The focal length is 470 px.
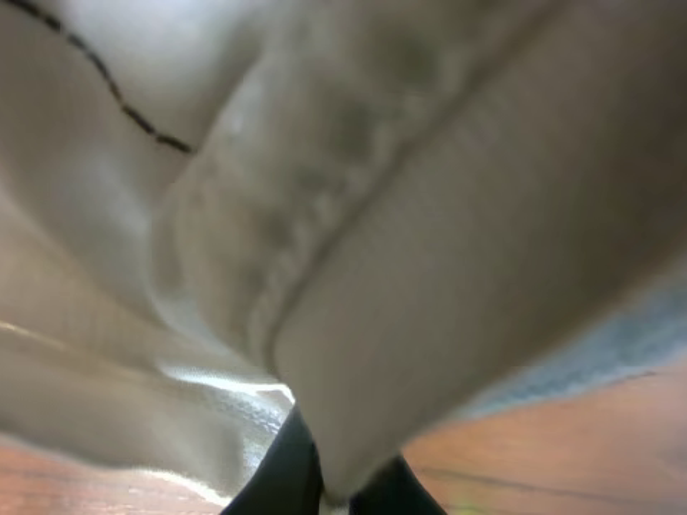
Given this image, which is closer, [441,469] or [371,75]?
[371,75]

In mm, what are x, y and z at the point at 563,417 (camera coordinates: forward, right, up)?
(135, 63, -46)

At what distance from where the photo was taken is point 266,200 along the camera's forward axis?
8.8 centimetres

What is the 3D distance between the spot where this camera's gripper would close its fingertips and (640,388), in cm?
9.2

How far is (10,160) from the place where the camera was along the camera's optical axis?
0.267 ft

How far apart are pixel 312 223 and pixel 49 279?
2.27 inches

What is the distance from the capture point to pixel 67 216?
8.8cm

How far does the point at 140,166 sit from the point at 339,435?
60mm

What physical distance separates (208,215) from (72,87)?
31 mm

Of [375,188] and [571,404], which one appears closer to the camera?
[375,188]

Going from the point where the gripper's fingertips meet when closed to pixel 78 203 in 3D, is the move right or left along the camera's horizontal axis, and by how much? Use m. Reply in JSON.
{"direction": "left", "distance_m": 0.048}

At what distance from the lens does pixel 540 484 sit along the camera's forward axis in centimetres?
15.9

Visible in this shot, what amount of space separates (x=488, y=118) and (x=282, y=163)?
38 mm

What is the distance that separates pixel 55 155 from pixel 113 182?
11 mm

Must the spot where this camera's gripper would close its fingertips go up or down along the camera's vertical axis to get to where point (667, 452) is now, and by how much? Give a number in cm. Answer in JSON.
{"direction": "down", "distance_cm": 3.0}

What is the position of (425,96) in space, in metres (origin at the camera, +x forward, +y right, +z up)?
(0.082, 0.014, 0.028)

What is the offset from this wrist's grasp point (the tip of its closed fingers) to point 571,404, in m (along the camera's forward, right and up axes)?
(0.036, 0.067, -0.007)

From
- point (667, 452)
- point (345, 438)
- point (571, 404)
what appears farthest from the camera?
point (667, 452)

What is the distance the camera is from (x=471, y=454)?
5.62 inches

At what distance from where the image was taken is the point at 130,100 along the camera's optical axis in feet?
0.262

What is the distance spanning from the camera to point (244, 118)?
0.082 meters

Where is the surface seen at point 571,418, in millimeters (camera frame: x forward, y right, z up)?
(136, 66, -47)

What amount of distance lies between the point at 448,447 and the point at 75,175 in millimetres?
120

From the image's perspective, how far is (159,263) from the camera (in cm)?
9.6

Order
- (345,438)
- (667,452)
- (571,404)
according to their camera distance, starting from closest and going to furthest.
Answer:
(345,438) < (571,404) < (667,452)

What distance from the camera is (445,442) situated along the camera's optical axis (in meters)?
0.137

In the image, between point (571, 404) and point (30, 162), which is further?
point (571, 404)
